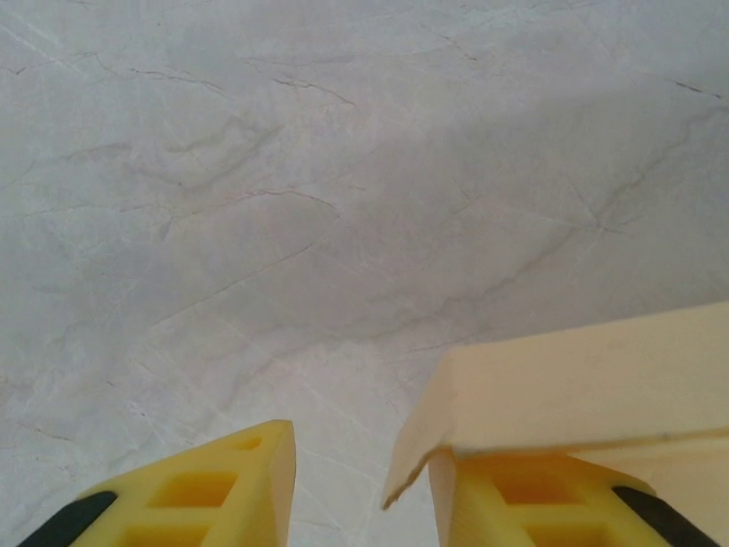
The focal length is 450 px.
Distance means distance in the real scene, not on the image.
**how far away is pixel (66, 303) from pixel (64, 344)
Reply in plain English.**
The distance of pixel (64, 344) from pixel (66, 303) is about 24 mm.

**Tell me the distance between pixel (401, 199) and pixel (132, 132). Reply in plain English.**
The vector from pixel (401, 199) to pixel (132, 132) has a length of 173 mm.

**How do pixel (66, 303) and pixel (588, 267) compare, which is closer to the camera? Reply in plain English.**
Of pixel (66, 303) and pixel (588, 267), the lower depth value goes to pixel (588, 267).

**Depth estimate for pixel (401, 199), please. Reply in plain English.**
By my estimate, pixel (401, 199) is 213 mm from the camera.

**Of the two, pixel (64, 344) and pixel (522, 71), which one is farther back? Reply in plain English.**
Between pixel (64, 344) and pixel (522, 71), the greater distance from the camera belongs to pixel (64, 344).

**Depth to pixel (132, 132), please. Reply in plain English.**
Along the camera's viewing axis, pixel (132, 132) is 267 mm out.

